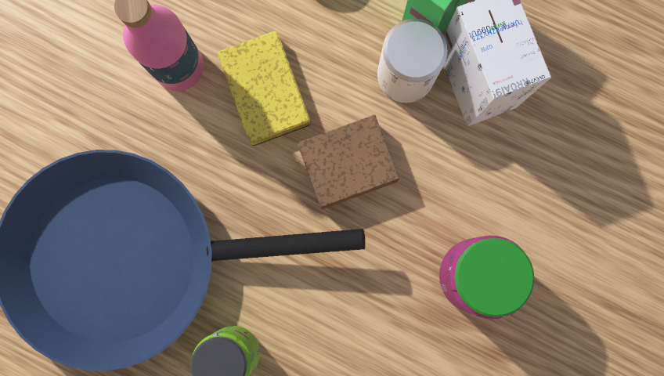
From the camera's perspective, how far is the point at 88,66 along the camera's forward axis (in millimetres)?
997

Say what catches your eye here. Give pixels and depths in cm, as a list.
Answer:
- box (348, 161): 94.4 cm
- bottle (160, 44): 83.3 cm

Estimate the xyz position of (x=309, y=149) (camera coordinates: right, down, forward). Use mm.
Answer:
(-25, -43, 945)

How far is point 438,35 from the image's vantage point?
874 millimetres

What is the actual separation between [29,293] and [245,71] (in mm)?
348

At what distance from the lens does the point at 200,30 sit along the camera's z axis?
1000mm

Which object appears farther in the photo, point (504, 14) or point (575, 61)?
point (575, 61)

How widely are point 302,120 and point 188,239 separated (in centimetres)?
18.8

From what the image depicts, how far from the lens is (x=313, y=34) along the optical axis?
99.9 cm

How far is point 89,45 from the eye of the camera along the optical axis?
3.279ft

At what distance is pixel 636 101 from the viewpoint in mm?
991

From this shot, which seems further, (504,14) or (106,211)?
(106,211)

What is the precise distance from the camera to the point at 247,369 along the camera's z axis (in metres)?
0.857

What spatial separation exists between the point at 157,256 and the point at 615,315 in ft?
1.712

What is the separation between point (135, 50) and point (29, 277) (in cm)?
30.7

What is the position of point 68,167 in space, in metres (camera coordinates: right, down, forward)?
(-0.293, -0.023, 0.953)

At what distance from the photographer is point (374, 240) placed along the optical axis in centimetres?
97.8
